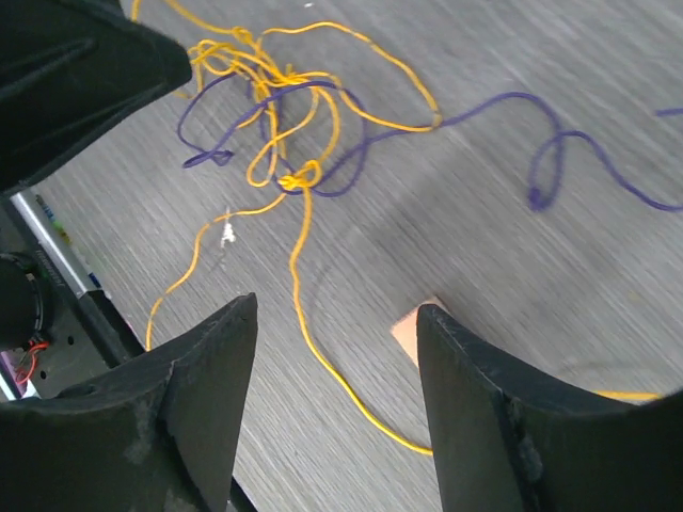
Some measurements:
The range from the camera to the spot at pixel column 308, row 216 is 24.2 cm.
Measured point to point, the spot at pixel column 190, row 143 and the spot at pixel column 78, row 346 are 15.7 cm apart.
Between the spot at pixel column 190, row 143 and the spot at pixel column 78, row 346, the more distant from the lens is the spot at pixel column 78, row 346.
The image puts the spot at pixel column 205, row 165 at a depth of 26.5 cm.
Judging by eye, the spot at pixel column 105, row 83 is 14.4 cm from the camera.
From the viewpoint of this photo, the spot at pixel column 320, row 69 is 23.3 cm away.
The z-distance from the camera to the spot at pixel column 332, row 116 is 23.3 cm.
